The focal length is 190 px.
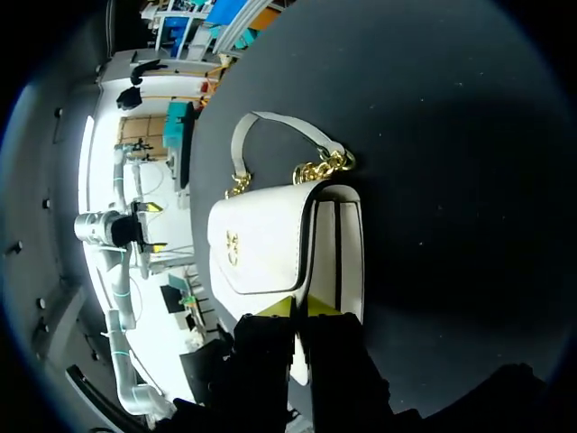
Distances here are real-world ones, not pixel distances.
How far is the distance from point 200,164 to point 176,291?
2.995m

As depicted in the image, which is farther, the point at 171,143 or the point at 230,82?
the point at 171,143

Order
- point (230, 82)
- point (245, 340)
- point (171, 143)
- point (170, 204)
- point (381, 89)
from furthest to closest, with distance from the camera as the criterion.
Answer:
point (170, 204)
point (171, 143)
point (230, 82)
point (381, 89)
point (245, 340)

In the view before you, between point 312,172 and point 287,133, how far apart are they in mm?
65

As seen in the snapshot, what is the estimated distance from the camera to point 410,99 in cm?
8.1

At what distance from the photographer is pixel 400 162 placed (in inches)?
3.76

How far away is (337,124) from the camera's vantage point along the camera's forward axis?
0.416ft

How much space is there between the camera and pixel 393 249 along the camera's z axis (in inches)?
4.15

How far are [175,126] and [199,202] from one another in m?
1.039

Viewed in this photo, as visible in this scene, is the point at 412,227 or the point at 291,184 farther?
the point at 291,184

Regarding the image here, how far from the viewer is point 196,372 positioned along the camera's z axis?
3.093ft

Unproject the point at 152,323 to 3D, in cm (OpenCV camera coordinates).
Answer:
(-267.3, 182.7, 236.9)

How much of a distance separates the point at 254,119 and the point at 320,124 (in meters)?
0.125

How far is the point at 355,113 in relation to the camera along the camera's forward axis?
113 millimetres

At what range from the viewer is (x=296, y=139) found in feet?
0.541

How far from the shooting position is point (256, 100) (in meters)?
0.220

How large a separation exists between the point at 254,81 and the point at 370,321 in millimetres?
325

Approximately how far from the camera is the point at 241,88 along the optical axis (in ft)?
0.861

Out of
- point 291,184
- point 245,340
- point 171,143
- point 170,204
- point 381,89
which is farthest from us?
point 170,204

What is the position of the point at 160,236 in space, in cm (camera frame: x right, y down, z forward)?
(-211.0, 19.8, 234.6)

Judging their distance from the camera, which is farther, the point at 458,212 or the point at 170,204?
the point at 170,204

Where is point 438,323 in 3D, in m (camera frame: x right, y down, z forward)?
(0.084, 0.060, 0.080)
